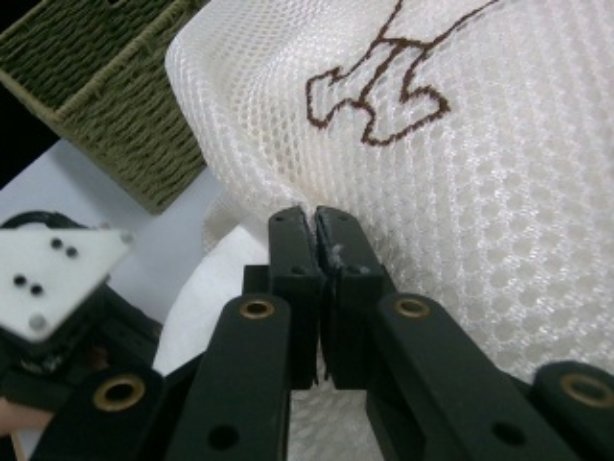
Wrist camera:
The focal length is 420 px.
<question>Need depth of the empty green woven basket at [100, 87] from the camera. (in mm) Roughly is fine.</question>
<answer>It's 274 mm away.</answer>
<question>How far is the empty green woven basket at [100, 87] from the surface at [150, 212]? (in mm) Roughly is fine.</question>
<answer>Approximately 113 mm.</answer>
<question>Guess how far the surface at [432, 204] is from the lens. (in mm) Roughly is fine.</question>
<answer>110 mm from the camera.</answer>
